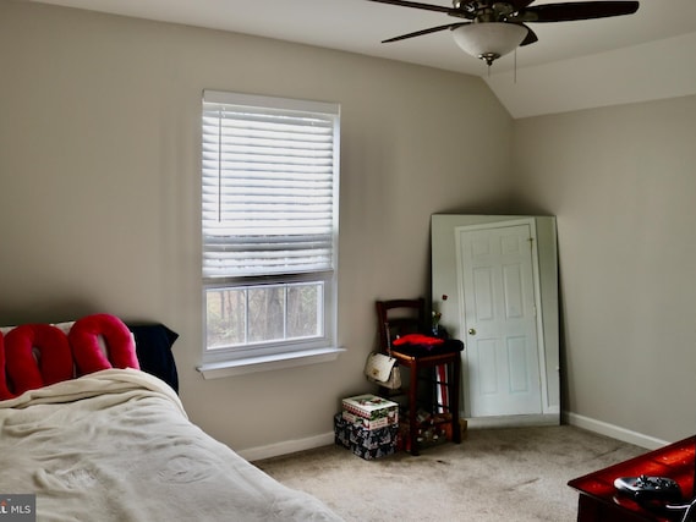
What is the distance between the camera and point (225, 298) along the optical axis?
3798mm

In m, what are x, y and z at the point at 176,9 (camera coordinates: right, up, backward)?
(-0.86, 1.27, -3.15)

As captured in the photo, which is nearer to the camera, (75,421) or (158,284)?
(75,421)

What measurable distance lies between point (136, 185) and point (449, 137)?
233cm

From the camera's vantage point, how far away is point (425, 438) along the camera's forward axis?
13.5 ft

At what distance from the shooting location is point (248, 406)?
3.83 metres

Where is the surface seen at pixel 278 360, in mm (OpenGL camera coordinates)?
(-429, -609, -3858)

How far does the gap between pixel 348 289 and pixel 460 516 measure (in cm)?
161

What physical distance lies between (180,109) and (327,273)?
4.56 feet

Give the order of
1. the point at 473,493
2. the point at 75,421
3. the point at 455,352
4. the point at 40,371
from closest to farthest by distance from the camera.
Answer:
the point at 75,421 < the point at 40,371 < the point at 473,493 < the point at 455,352

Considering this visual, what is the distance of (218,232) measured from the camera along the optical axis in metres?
3.70

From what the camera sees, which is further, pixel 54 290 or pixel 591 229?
pixel 591 229

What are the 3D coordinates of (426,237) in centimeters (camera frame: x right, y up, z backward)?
(57, 17, -457)

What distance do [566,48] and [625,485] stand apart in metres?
2.73

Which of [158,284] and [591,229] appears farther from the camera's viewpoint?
[591,229]

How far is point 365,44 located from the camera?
382cm

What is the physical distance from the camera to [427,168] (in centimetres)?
454

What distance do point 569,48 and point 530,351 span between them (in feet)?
6.80

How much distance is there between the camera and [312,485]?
11.5 ft

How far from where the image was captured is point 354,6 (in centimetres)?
305

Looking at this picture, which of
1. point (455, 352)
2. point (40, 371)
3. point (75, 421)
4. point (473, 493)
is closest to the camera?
point (75, 421)

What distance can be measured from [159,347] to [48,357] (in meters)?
0.57

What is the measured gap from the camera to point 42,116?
10.2 ft
